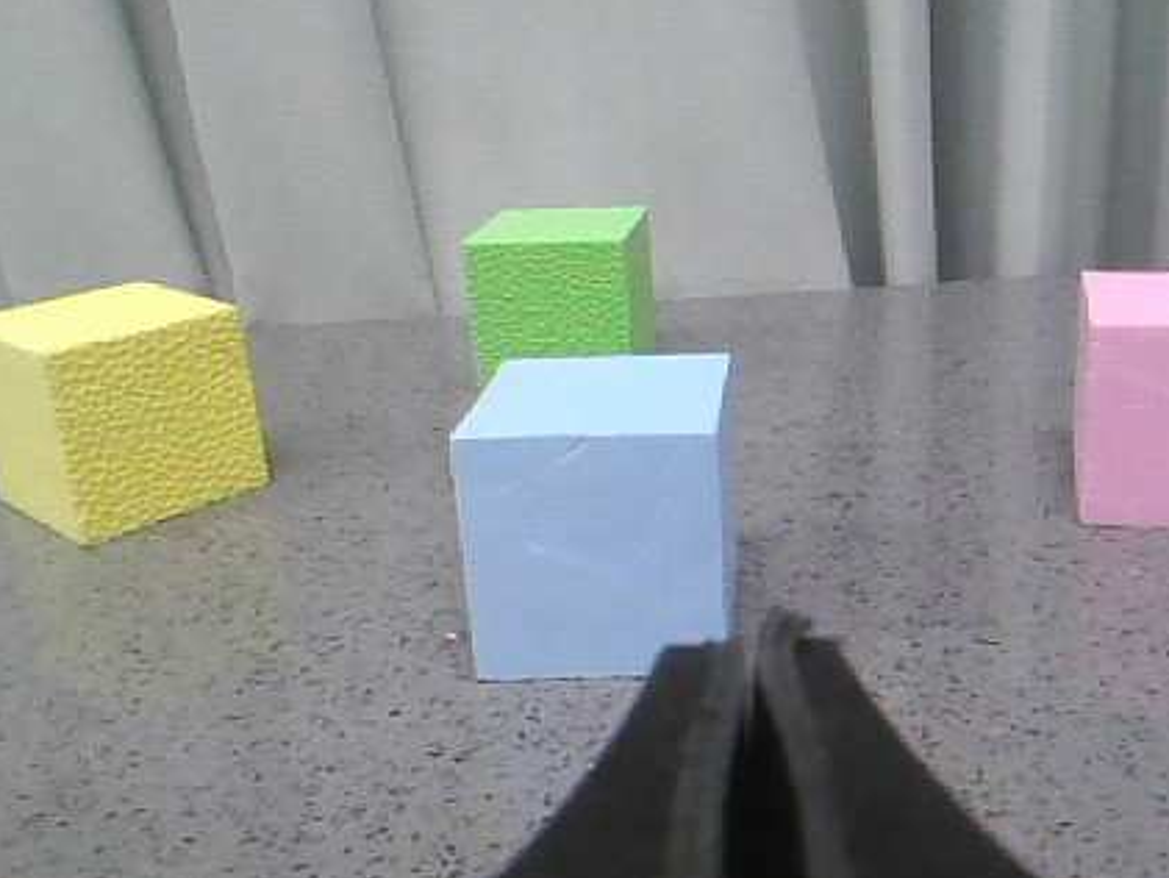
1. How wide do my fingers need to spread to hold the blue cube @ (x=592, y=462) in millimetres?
62 mm
